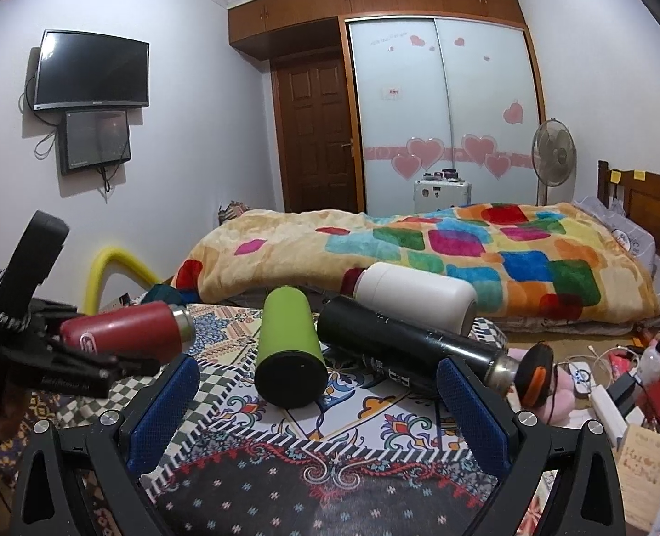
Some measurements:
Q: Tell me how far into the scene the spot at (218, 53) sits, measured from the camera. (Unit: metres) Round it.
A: About 1.8 m from the camera.
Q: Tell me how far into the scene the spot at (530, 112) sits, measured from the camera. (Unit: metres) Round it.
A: About 1.5 m from the camera.
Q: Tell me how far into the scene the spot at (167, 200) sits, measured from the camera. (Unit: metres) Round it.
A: About 1.5 m from the camera.
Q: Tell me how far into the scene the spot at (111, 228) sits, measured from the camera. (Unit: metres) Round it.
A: About 1.1 m from the camera.
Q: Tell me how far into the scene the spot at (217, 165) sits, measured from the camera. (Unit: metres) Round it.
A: About 2.0 m from the camera.
